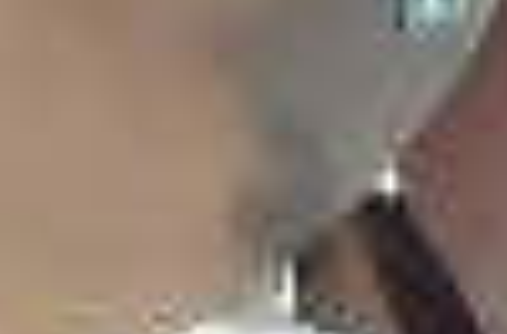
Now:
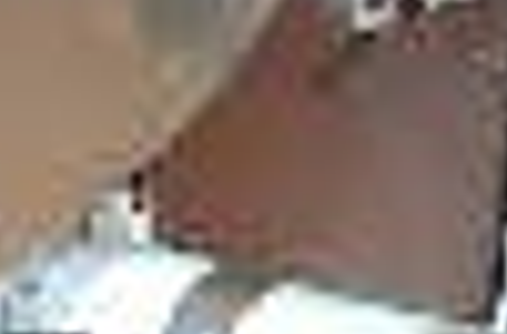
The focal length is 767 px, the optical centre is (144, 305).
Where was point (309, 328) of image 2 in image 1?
out of view
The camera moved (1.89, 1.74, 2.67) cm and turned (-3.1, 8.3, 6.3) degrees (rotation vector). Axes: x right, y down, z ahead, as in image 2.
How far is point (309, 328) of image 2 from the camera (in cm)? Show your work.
Same point in image 1: out of view, so can't triangulate
Estimated depth ≈ 35.5 cm
